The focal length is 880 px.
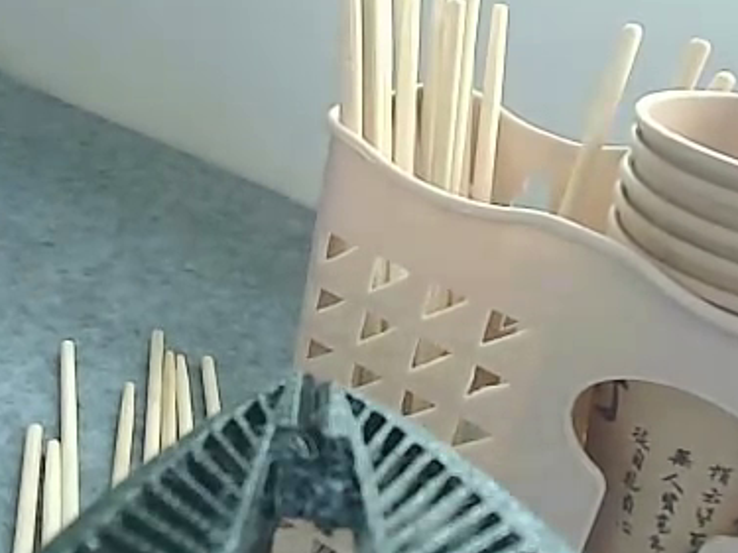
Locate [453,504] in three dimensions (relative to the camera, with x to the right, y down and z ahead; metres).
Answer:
(0.010, 0.026, 0.102)

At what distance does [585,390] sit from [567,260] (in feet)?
0.12

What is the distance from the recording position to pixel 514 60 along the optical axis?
1.539 ft

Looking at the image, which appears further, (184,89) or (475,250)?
(184,89)

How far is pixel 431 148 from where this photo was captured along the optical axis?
0.804 feet

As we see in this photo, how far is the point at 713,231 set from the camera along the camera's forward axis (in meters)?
0.17

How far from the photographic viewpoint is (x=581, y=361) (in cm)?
19.6

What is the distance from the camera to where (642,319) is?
18.4 cm

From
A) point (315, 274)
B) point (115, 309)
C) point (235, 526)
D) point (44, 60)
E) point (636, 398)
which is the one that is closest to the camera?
point (235, 526)

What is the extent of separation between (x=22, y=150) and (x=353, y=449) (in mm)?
478

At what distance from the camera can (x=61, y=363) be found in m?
0.36

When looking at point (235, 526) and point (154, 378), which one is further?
point (154, 378)

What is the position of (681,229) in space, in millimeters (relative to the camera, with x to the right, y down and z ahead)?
(63, -10, 178)

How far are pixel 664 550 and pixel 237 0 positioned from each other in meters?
0.43

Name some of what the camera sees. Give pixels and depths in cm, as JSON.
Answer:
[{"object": "basket", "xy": [508, 349], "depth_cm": 20.4}]

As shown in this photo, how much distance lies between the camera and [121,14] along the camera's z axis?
585 millimetres

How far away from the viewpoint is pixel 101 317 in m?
0.40

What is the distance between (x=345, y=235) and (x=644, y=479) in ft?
0.30
